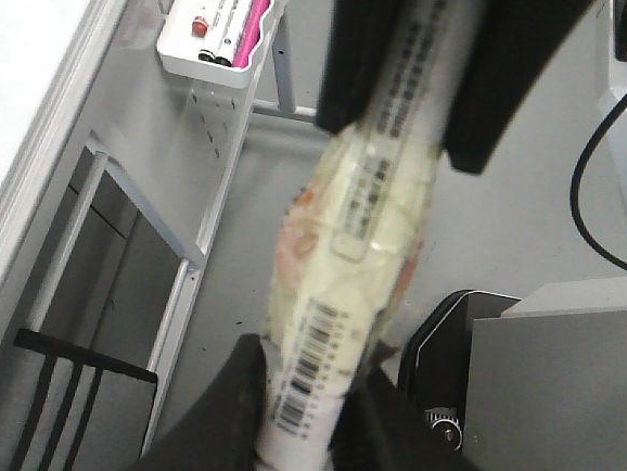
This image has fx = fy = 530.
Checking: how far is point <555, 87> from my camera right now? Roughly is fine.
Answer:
1.25 m.
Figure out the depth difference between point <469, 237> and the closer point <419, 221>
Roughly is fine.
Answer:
1.04 m.
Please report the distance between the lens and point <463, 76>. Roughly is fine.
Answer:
0.08 m.
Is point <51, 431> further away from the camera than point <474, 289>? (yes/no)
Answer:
No.
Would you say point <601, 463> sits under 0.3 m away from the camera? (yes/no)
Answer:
No.
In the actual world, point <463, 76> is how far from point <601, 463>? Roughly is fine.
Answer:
0.58 m.
